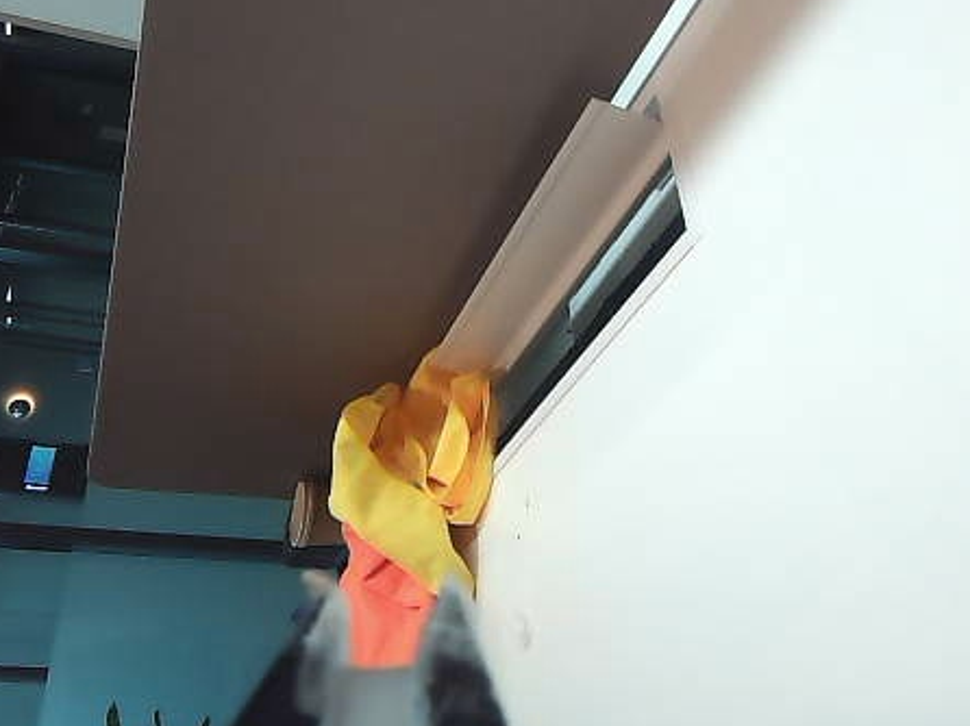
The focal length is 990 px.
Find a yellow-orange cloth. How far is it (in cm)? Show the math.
Pixel: (412, 448)
Opposite edges: (403, 568), (420, 364)
Apparent size = sqrt((420 - 403)^2 + (568 - 364)^2) = 205 px
Physical size: about 18.8 cm
Distance from the camera = focal length * physical size / apparent size = 990 * 18.8 / 205 = 90.8 cm
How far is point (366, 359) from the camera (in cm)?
96.3
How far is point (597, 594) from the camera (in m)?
0.667
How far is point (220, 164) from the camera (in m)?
0.728
